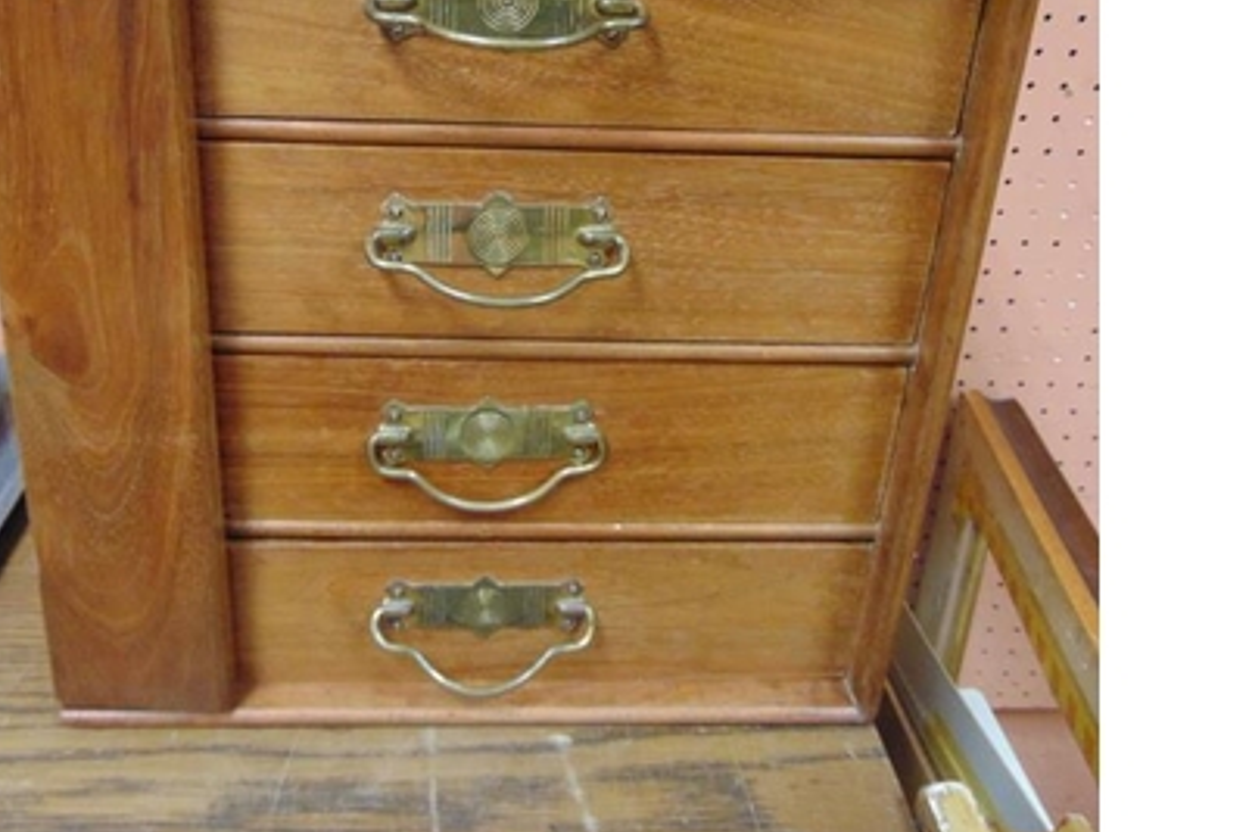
### Let me check the distance from the drawer front @ (668,73) to the wooden specimen chest @ (484,244). Measure in centimeters. Digits only.
9

### Along the viewing direction, how far away is the brass hardware @ (506,4)? Measure in centimeters. Digits only.
50

### At what distance from the camera does the drawer front @ (668,73) appear? Measure in centimeters. Digits only.
52

### Find the distance between the wooden specimen chest @ (484,244) and the camera. Measure in centimeters. Digits only.
53

### I want to know how far the wooden side panel @ (98,282) is from the camera. Measure in centimeters. Digits only.
52

